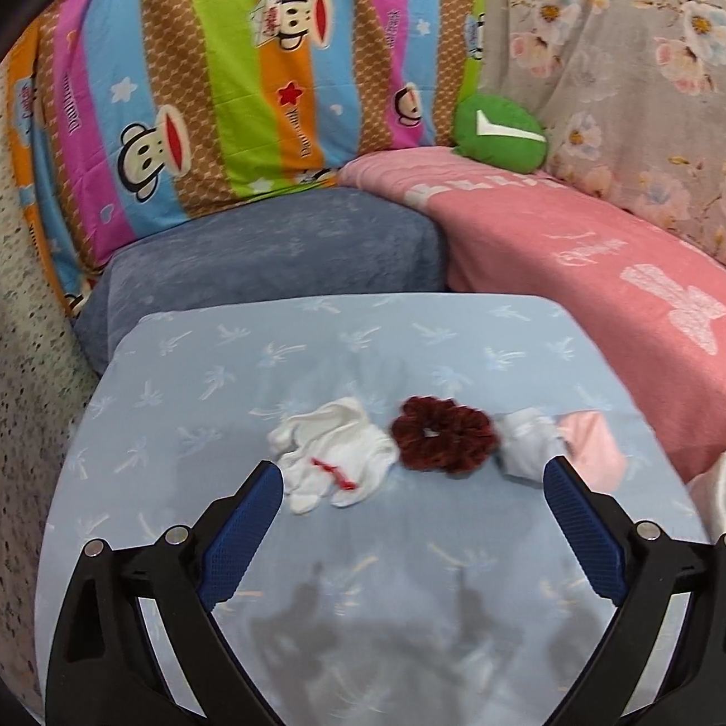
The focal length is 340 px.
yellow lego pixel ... No yellow lego in view.
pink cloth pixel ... x=596, y=447
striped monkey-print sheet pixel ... x=227, y=106
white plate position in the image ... Not in the image.
